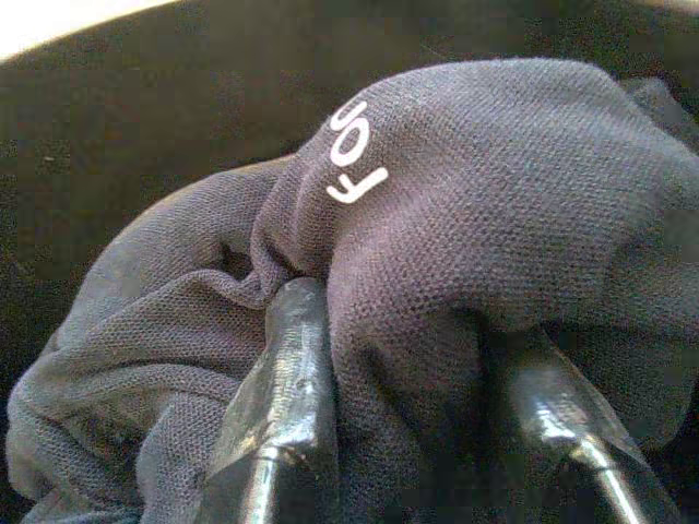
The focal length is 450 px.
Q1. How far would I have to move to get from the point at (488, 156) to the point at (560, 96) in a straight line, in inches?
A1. 0.7 in

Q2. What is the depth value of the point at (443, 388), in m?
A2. 0.068 m

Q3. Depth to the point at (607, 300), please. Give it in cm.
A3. 6.6 cm

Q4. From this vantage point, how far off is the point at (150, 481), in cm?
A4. 8.8 cm

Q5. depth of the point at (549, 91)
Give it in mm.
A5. 70 mm

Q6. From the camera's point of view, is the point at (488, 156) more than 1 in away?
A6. Yes

